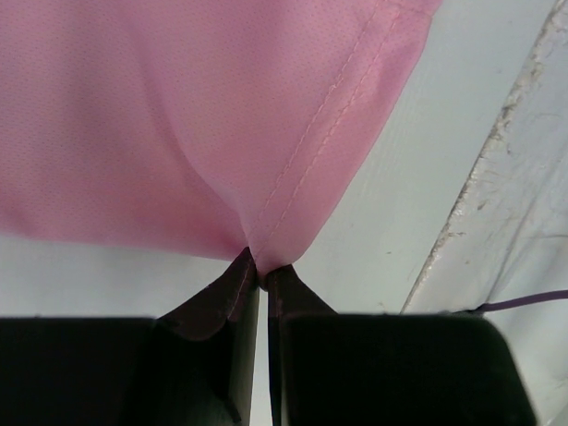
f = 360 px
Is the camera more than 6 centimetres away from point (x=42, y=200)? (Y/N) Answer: Y.
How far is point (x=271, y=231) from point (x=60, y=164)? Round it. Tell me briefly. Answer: The estimated distance from point (x=60, y=164) to point (x=271, y=231) is 8 centimetres.
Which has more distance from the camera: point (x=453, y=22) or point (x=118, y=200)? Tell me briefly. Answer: Of point (x=118, y=200) and point (x=453, y=22), the camera is farther from point (x=453, y=22).
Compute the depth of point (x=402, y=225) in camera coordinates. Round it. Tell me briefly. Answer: In this image, the depth of point (x=402, y=225) is roughly 24 centimetres.
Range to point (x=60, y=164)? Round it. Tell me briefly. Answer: Point (x=60, y=164) has a depth from the camera of 13 centimetres.
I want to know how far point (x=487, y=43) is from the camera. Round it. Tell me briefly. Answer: The depth of point (x=487, y=43) is 20 centimetres.
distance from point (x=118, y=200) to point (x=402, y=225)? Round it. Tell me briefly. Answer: Measured in 3D, the distance from point (x=118, y=200) to point (x=402, y=225) is 17 centimetres.
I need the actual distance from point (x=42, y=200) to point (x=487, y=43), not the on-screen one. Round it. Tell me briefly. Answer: The Euclidean distance from point (x=42, y=200) to point (x=487, y=43) measures 23 centimetres.
